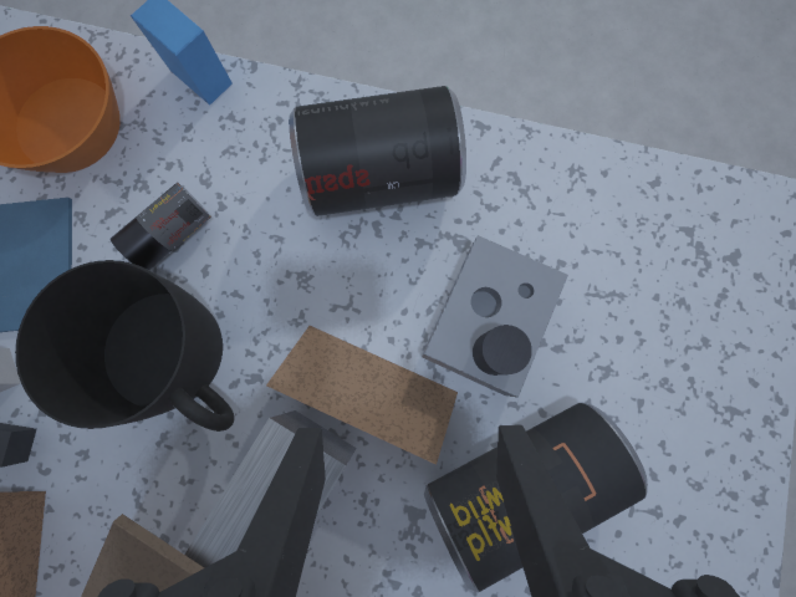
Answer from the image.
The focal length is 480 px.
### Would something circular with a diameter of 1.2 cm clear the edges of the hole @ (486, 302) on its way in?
Yes.

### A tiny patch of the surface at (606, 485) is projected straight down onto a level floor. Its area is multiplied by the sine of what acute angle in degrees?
79°.

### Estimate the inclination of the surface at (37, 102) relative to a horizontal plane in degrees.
0°.

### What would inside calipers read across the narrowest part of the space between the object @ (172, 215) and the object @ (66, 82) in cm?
5.9 cm.

